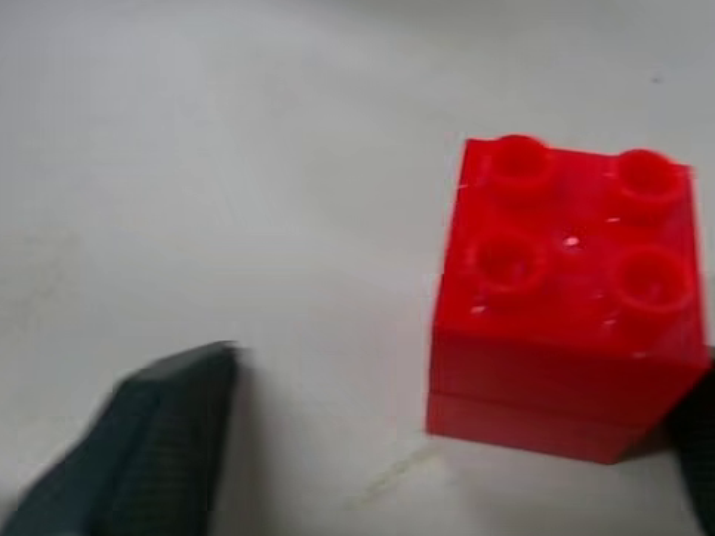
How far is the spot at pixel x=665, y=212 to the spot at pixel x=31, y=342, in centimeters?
Around 11 cm, point to point.
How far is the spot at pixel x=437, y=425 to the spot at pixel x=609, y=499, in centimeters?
Around 3 cm, point to point.
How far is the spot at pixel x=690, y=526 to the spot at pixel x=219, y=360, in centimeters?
Around 8 cm, point to point.
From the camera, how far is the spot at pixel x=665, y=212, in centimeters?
That's 8 cm.
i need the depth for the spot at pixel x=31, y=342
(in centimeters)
Close to 11 cm.
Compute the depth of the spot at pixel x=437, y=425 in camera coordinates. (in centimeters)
The depth is 9 cm.
